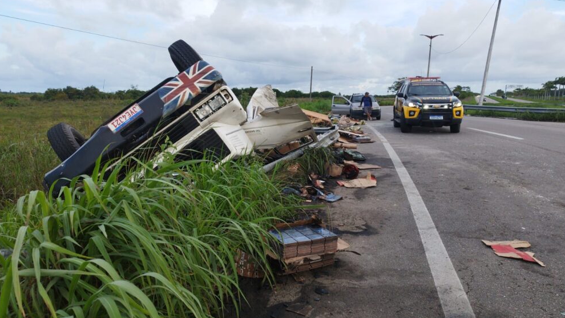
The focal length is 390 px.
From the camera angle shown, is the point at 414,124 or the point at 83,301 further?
the point at 414,124

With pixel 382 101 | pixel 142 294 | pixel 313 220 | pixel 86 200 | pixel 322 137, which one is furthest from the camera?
pixel 382 101

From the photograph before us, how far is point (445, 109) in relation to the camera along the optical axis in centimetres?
1262

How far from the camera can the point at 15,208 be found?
3.52 metres

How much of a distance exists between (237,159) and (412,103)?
389 inches

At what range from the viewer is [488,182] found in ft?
18.6

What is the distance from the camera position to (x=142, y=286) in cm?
209

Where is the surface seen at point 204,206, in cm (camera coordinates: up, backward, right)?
(-38, -310, -62)

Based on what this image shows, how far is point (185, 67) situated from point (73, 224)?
3436mm

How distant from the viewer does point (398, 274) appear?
3003 millimetres

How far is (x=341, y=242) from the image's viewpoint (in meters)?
3.59

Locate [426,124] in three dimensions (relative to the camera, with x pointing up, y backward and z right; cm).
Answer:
(116, -1296, 477)

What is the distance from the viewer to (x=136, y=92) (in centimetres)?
2609

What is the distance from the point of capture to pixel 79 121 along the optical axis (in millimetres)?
14383

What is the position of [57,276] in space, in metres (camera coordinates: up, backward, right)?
(-0.54, -1.81, -1.04)

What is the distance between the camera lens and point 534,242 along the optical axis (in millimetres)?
3532

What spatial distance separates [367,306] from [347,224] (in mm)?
1623

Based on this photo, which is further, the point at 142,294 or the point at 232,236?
the point at 232,236

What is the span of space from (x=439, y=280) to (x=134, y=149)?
11.2 feet

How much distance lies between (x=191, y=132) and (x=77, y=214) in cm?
273

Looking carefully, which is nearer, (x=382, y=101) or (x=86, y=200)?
(x=86, y=200)

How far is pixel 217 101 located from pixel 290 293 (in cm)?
277

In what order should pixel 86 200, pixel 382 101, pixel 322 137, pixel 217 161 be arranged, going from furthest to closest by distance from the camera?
pixel 382 101, pixel 322 137, pixel 217 161, pixel 86 200
